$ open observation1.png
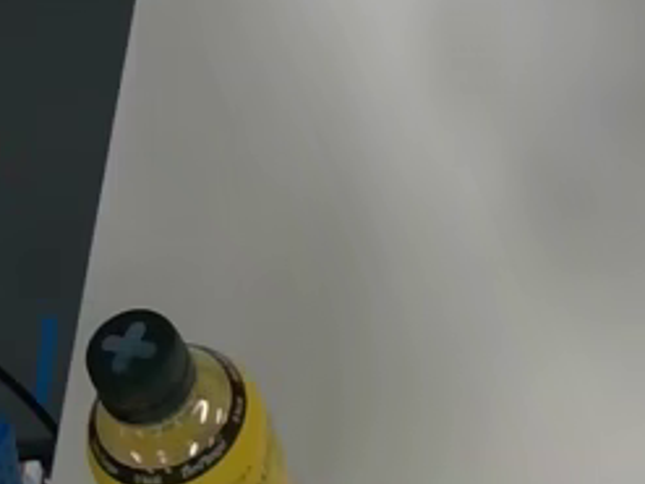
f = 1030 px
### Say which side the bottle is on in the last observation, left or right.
left

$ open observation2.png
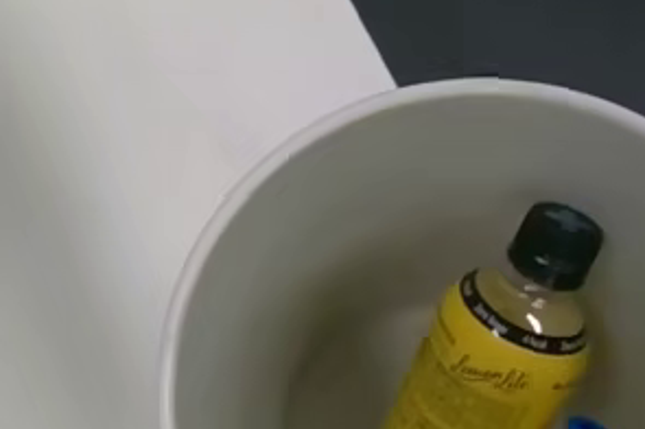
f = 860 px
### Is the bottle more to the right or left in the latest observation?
right

